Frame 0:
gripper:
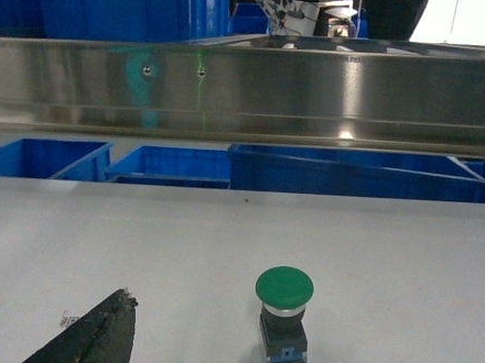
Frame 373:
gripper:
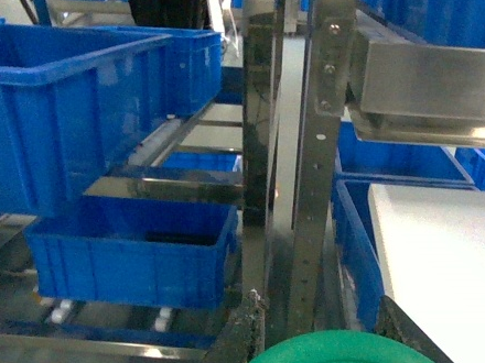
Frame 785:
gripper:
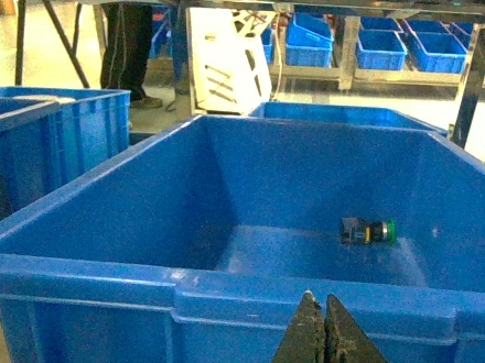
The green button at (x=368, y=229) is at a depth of 62.8 cm.
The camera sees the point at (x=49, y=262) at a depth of 21.5 cm.
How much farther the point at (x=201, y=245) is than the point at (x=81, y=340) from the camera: 40.7 cm.
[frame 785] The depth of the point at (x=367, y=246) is 62.9 cm.
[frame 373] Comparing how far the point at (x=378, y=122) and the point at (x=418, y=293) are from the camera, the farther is the point at (x=378, y=122).
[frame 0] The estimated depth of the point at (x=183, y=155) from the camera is 152.7 cm.
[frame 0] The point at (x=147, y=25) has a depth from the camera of 95.5 cm.
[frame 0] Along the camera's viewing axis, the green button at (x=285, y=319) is 28.2 cm out.
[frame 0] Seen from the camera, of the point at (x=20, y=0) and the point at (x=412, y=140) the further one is the point at (x=20, y=0).
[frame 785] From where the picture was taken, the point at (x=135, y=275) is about 20.2 cm away.
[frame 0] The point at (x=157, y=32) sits 95.5 cm from the camera.
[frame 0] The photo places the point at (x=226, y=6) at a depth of 120.0 cm.
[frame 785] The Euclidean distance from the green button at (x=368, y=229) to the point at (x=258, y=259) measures 16.8 cm.
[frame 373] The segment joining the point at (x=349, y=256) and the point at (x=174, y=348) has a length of 41.0 cm.
